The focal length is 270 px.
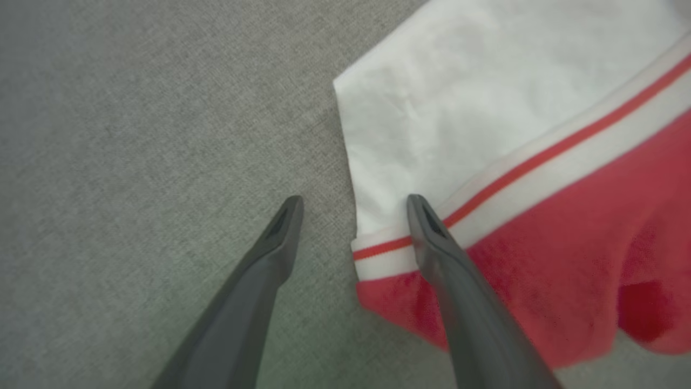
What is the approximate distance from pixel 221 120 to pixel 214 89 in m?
0.016

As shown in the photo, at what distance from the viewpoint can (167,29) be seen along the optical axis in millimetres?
128

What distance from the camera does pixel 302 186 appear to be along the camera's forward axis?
11.2 cm

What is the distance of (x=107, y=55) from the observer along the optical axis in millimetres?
125

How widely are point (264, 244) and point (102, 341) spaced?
87 mm

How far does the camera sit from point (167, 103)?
0.390ft

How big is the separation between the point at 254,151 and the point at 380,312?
84mm

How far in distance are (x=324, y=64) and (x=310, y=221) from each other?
74 mm

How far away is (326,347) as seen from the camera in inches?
4.03

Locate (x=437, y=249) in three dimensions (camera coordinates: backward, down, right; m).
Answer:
(-0.079, 0.019, 0.028)

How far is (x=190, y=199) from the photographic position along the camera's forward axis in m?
0.110

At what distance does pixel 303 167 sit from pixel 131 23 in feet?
0.390

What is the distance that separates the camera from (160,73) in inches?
4.81

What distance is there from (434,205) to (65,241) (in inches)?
6.21

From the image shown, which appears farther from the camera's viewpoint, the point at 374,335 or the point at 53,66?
the point at 53,66

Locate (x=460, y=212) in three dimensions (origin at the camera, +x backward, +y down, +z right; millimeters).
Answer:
(-106, 11, 47)

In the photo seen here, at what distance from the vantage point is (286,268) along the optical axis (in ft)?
0.274

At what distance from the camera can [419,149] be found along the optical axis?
112 millimetres

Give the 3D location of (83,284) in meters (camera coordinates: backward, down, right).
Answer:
(-0.104, 0.041, -0.107)

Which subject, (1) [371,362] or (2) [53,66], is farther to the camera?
(2) [53,66]
